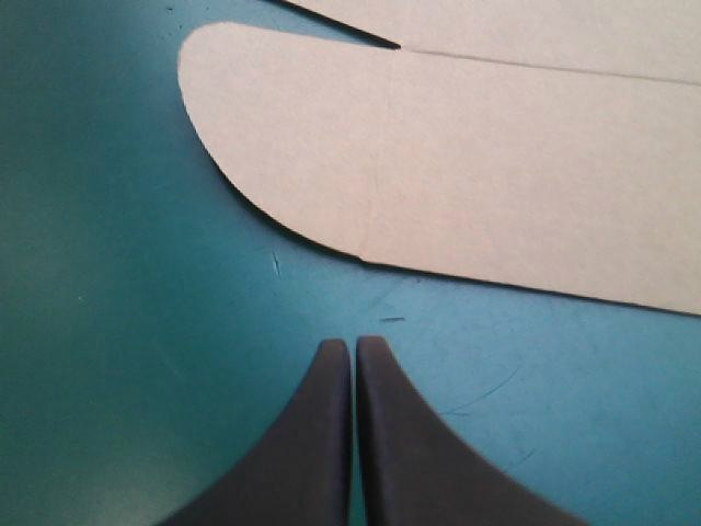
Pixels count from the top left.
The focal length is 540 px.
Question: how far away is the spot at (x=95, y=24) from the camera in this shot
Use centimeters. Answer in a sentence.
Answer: The spot at (x=95, y=24) sits 25.9 cm from the camera.

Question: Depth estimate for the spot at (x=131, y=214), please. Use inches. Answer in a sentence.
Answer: From where the picture was taken, the spot at (x=131, y=214) is about 8.9 in away.

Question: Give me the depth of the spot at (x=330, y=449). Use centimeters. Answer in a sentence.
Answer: The spot at (x=330, y=449) is at a depth of 7.5 cm.

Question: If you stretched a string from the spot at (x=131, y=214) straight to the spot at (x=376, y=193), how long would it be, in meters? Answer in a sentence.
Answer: Going straight from the spot at (x=131, y=214) to the spot at (x=376, y=193) covers 0.102 m.

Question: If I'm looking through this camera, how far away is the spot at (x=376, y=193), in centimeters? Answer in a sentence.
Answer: The spot at (x=376, y=193) lies at roughly 22.4 cm from the camera.

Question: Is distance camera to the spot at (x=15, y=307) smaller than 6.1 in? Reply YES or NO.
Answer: NO.

